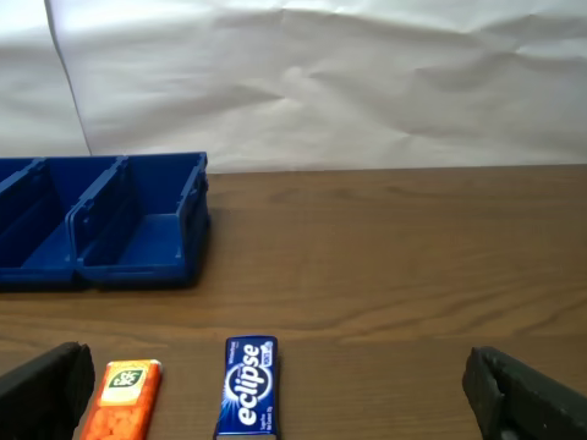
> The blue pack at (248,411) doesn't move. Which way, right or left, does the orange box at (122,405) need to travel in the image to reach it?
right
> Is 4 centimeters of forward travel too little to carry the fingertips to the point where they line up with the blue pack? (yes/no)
yes
